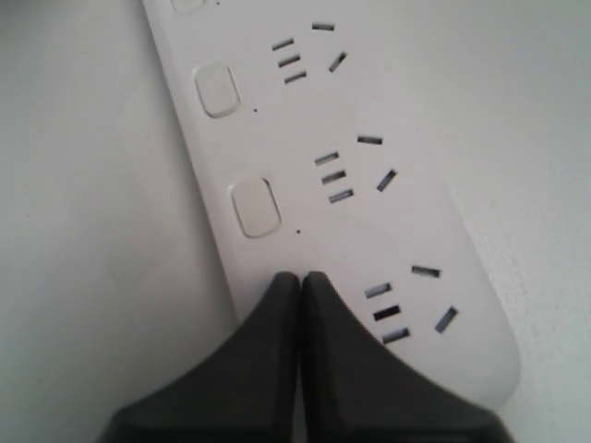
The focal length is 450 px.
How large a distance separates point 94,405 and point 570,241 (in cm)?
17.0

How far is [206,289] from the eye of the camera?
0.163m

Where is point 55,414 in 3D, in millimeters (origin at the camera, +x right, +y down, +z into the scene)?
(-83, 74, 159)

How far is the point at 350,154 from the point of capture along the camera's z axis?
14.0 cm

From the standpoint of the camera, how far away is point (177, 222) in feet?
0.558

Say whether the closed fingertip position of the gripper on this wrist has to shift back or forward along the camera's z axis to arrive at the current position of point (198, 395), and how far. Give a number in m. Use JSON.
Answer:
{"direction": "back", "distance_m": 0.058}

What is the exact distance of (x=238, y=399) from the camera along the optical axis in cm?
6.0

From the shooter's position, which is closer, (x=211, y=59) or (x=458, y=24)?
(x=211, y=59)

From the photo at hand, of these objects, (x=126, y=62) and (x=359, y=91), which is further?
(x=126, y=62)

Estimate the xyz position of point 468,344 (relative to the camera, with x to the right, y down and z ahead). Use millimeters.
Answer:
(46, 38, 123)

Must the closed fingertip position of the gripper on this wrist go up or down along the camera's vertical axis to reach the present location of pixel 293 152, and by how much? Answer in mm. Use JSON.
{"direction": "up", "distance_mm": 49}

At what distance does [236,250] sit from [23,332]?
3.66 inches

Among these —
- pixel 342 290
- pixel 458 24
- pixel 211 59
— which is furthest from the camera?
pixel 458 24

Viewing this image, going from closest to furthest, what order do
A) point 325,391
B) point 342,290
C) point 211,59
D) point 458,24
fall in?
1. point 325,391
2. point 342,290
3. point 211,59
4. point 458,24

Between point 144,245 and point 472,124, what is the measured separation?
12.8 cm

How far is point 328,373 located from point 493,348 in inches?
2.82

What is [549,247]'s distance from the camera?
0.500 ft

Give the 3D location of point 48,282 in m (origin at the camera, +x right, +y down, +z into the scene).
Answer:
(-0.092, 0.030, 0.171)

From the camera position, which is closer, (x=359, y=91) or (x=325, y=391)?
(x=325, y=391)

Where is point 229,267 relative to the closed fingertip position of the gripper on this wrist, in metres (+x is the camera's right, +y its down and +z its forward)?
(-0.021, -0.014, 0.017)

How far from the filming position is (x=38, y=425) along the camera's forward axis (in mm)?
159

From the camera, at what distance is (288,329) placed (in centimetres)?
8.7

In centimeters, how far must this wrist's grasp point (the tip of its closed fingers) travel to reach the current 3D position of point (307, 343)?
2.1

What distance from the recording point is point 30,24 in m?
0.200

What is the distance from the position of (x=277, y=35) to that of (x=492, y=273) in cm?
10.7

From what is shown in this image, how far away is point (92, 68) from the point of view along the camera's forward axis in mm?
190

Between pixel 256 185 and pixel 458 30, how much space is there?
10.1 centimetres
